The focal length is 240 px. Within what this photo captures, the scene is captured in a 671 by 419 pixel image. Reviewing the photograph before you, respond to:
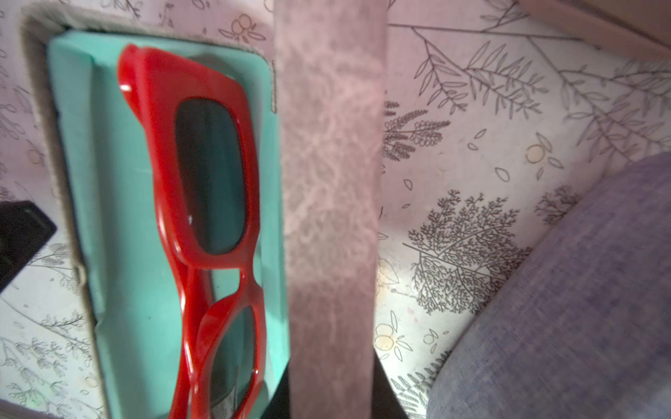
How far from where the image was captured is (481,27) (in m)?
0.092

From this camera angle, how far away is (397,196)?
0.111m

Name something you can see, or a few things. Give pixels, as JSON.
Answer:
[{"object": "lid", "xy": [326, 181]}, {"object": "lavender case", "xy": [563, 308]}]

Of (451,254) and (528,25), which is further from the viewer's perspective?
(451,254)

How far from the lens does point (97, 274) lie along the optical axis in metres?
0.118

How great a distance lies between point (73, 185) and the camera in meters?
0.099

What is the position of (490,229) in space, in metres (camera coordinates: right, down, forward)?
(0.076, 0.010, 0.112)

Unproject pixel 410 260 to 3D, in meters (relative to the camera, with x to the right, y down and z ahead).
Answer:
(0.041, 0.026, 0.122)

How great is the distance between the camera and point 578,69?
3.58 inches

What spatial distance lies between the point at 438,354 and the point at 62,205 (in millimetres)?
203

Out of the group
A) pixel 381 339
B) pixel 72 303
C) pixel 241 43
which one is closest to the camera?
pixel 381 339

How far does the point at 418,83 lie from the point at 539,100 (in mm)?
50

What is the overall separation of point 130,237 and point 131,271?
0.020 meters

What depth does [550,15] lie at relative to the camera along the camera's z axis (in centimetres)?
8.5

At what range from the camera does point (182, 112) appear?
78 millimetres

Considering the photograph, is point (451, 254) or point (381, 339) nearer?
point (381, 339)

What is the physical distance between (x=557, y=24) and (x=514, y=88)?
0.071ft

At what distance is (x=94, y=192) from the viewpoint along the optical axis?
10.2cm
